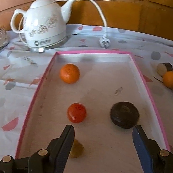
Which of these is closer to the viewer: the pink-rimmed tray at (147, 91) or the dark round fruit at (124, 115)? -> dark round fruit
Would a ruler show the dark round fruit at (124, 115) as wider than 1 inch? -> yes
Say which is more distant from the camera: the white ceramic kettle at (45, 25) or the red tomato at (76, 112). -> white ceramic kettle
